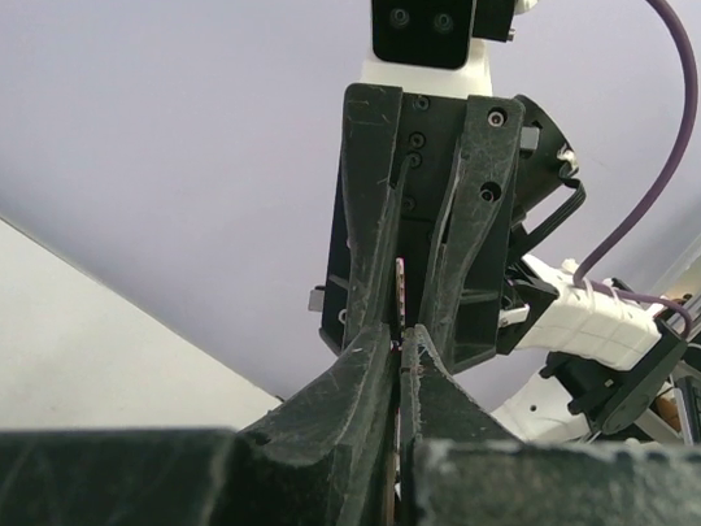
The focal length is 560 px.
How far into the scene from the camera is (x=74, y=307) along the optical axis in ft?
2.372

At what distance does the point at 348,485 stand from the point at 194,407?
0.684 m

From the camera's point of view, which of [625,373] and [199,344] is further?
[199,344]

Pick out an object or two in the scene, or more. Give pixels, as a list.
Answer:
- thin key (401, 291)

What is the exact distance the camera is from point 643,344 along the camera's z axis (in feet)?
1.506

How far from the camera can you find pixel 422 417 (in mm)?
83

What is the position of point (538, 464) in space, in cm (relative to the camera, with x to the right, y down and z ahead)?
(1.1, 1.2, 3.1)

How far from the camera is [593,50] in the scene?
729 millimetres

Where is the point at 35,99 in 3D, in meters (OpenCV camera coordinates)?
(-0.412, -0.216, 0.793)

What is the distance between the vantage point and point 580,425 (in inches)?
19.97

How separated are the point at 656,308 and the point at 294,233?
1.601 ft

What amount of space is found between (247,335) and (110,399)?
0.249 m

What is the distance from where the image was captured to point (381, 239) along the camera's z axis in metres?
0.187

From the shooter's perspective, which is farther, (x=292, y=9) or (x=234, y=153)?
(x=234, y=153)

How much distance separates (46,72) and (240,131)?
26.0cm

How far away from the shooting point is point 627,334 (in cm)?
44.6

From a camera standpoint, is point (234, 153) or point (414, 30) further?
point (234, 153)

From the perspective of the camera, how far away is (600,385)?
0.496m
